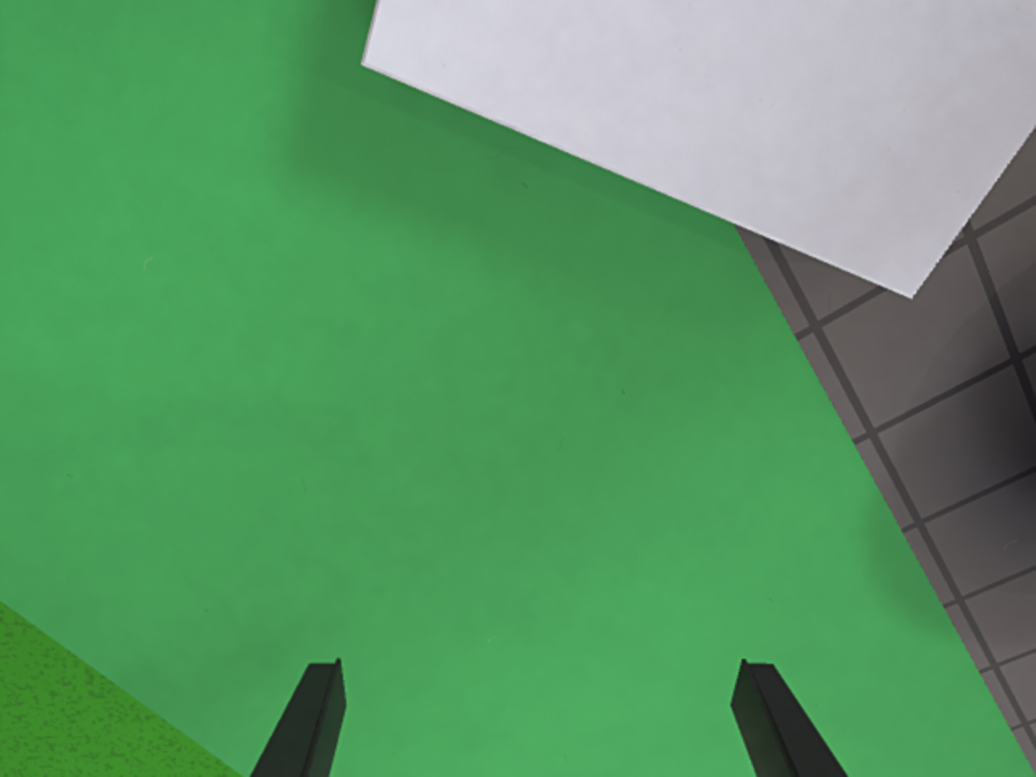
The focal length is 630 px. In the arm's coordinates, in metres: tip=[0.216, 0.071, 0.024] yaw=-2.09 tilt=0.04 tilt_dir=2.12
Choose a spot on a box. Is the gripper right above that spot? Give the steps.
Box: at (753, 106)
Going straight down, the gripper lands at: (530, 421)
Offset right in the image ≈ 0.044 m
Offset up in the image ≈ 0.101 m
Image right, in the arm's axes = (cos(yaw), sin(yaw)) = (cos(-2.09), sin(-2.09)) = (-0.496, -0.868)
Image up, in the arm's axes = (-sin(yaw), cos(yaw)) = (0.868, -0.496)
Move = offset right × image right + offset up × image up = 0.044 × (-0.496, -0.868) + 0.101 × (0.868, -0.496) = (0.066, -0.088) m
Goal = tip + move = (0.216, 0.071) + (0.066, -0.088) = (0.282, -0.017) m
Length of the move = √(0.066² + (-0.088)²) = 0.110 m
Lined up (within 0.02 m)? 0.110 ≥ 0.02, so no
